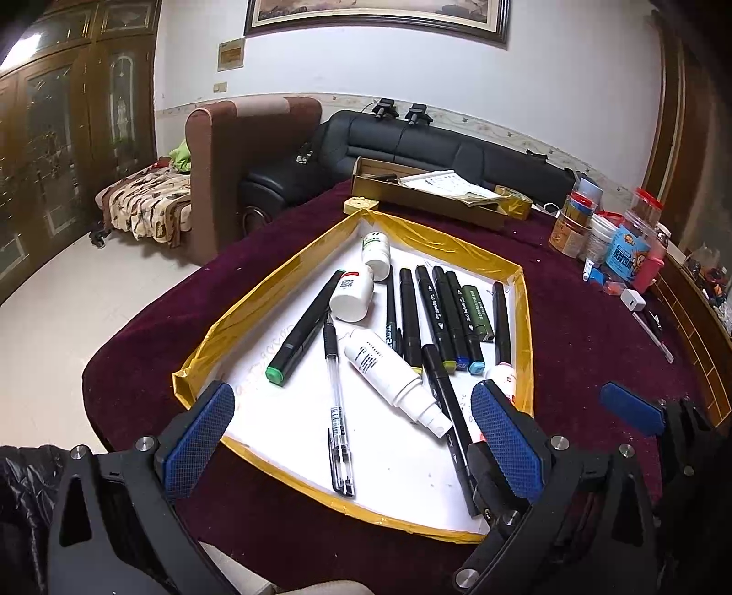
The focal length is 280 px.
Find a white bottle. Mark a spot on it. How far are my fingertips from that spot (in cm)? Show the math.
Where the fingertips would meet: pixel (351, 375), depth ≈ 13.1 cm
White bottle: pixel (382, 373), depth ≈ 19.3 cm
Ahead = object depth - fingertip depth = 19.3 - 13.1 = 6.2 cm
Right of the fingertips ≈ 2.2 cm
Down from the fingertips ≈ 1.5 cm
Distance = √(ahead² + right² + down²) = √(6.2² + 2.2² + 1.5²) = 6.7 cm
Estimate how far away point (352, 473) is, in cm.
15.6
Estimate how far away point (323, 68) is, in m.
1.467
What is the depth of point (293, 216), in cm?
41.8
